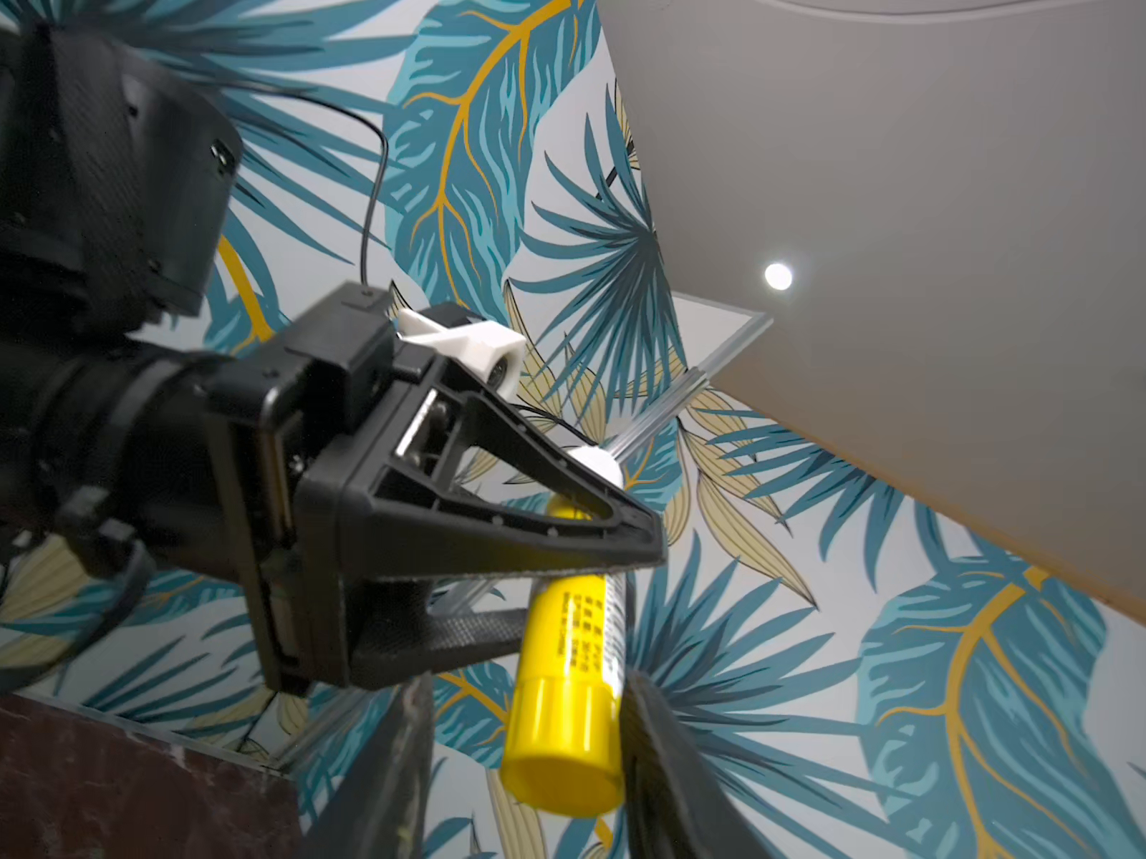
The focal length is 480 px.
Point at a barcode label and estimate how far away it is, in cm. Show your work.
Position in the image: (614, 606)
Endpoints: (613, 693), (616, 573)
Span in the image = sqrt((616 - 613)**2 + (693 - 573)**2) = 120 px
Actual span ~ 2.9 cm
Distance = focal length * actual span / span in the image = 480 * 2.9 / 120 = 11.6 cm
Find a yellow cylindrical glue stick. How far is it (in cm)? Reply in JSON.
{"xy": [561, 756], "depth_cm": 8.9}
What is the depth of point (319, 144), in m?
0.486
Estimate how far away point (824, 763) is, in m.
0.530
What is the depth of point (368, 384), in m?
0.116
